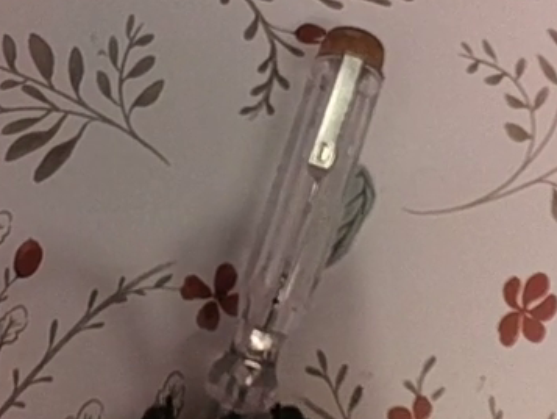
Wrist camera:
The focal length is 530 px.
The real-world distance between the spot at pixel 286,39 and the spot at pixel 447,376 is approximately 7.9 centimeters.
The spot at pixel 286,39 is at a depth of 10.8 centimeters.
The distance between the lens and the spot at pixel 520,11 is 11.6 centimeters.
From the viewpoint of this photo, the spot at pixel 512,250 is 11.0 centimeters away.
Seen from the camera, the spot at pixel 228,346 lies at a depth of 10.2 centimeters.
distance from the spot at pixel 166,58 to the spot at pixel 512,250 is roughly 8.5 centimeters
